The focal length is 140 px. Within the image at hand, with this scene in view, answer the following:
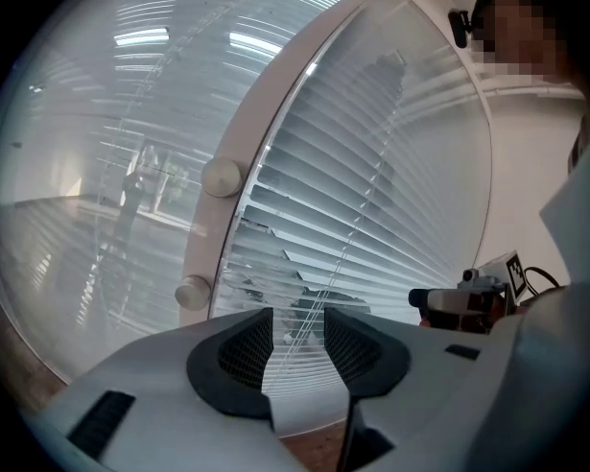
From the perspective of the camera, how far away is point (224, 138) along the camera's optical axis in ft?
0.332

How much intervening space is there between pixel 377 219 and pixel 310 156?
5.67 inches

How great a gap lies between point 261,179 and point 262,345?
0.156 m

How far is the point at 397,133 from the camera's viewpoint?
186mm

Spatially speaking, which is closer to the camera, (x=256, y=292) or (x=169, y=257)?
(x=169, y=257)

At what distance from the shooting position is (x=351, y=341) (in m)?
0.064

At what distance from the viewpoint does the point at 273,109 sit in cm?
10.7

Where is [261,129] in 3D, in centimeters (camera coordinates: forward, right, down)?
(10.9, -3.0, -9.3)

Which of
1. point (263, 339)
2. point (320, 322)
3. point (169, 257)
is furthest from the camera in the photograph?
point (320, 322)

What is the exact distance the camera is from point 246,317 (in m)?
0.078

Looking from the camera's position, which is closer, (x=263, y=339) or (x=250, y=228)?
(x=263, y=339)

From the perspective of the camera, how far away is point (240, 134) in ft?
0.341

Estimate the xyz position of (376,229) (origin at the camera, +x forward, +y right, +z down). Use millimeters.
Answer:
(220, 135, -11)

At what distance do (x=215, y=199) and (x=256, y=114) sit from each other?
82 mm

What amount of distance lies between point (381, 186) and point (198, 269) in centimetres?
26.6

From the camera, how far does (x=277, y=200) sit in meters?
0.168

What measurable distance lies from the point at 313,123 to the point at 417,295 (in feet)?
0.821

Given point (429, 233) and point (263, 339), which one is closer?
point (263, 339)

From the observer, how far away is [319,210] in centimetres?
18.7

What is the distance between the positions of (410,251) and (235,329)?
0.333 m

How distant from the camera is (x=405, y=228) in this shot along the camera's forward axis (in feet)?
0.771

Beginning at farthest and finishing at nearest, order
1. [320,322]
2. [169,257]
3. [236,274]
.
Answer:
[320,322]
[236,274]
[169,257]

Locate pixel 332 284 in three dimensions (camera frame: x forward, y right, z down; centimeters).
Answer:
(22.1, 6.0, 7.8)
